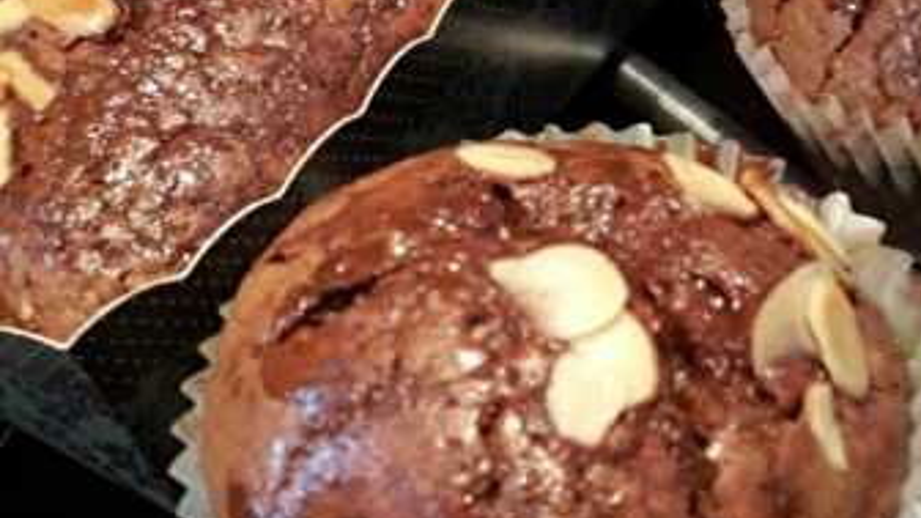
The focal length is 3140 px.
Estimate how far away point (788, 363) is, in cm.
32.3
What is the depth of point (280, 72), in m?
0.377
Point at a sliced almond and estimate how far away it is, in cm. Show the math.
Position in the image: (563, 289)
Edges: (489, 269), (623, 300)
Span in pixels = sqrt((623 - 489)^2 + (300 - 269)^2) = 138 px
Physical span: about 1.4 cm
Distance = focal length * physical span / span in pixels = 3140 * 1.4 / 138 = 31.9 cm
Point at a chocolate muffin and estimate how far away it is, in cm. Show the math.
Position in the image: (557, 426)
Edges: (206, 398), (903, 453)
Span in pixels = sqrt((903 - 206)^2 + (453 - 398)^2) = 699 px
Physical span: about 7.1 cm
Distance = focal length * physical span / span in pixels = 3140 * 7.1 / 699 = 31.9 cm
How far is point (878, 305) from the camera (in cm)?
34.4
